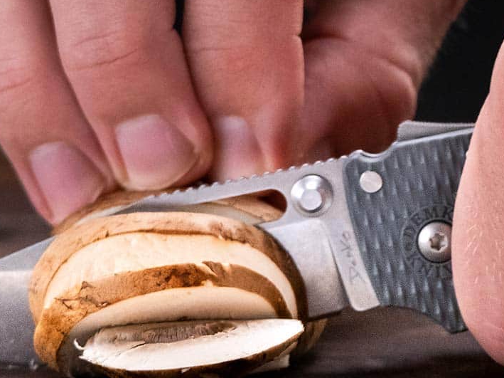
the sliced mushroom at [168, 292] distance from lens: 0.374m
